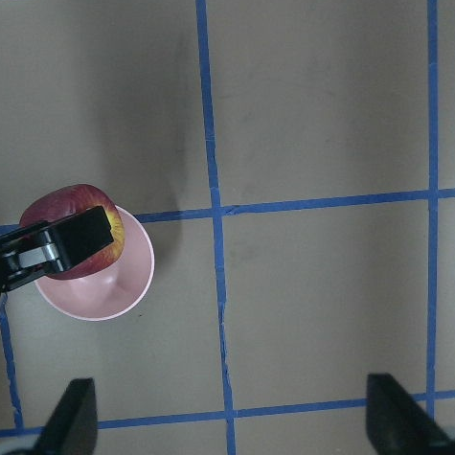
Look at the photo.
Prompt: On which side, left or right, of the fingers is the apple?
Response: Left.

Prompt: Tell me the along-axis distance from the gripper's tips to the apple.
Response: ~17.3 centimetres.

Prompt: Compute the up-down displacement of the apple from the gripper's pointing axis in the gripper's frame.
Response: 5.9 centimetres up.

